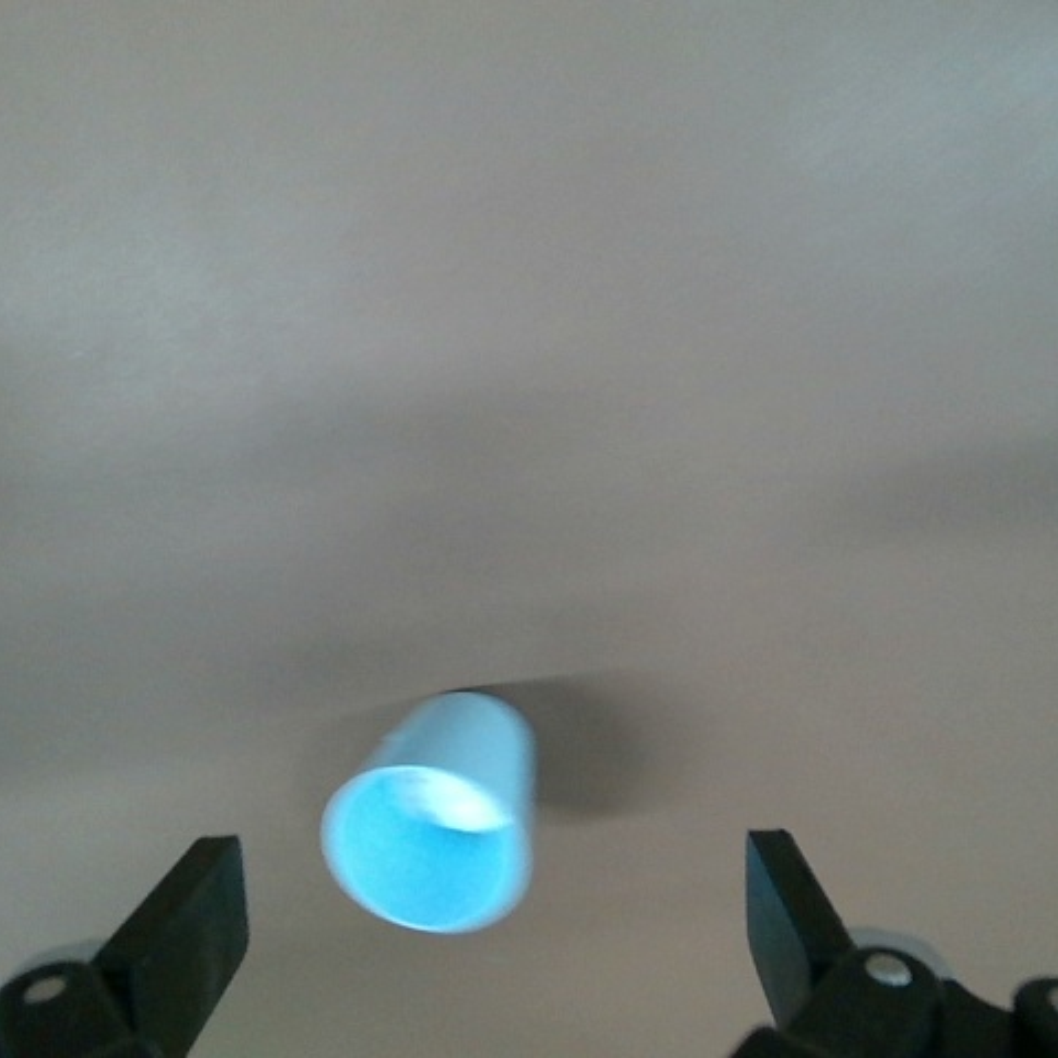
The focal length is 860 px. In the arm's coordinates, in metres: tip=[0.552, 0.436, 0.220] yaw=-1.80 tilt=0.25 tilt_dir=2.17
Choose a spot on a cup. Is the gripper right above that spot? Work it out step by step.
Cup: at (433, 845)
Going straight down, the gripper lands at: (608, 528)
Error right in the picture ≈ -0.065 m
Error up in the picture ≈ -0.118 m
Picture right, in the arm's axes = (cos(yaw), sin(yaw)) = (cos(-1.80), sin(-1.80)) = (-0.227, -0.974)
Picture up, in the arm's axes = (-sin(yaw), cos(yaw)) = (0.974, -0.227)
Move = error right · picture right + error up · picture up = -0.065 · (-0.227, -0.974) + (-0.118) · (0.974, -0.227) = (-0.100, 0.090) m
New position = tip + move = (0.552, 0.436) + (-0.100, 0.090) = (0.452, 0.526) m
Distance to move = √((-0.100)² + 0.090²) = 0.135 m
Lined up (within 0.02 m)? 0.135 ≥ 0.02, so no
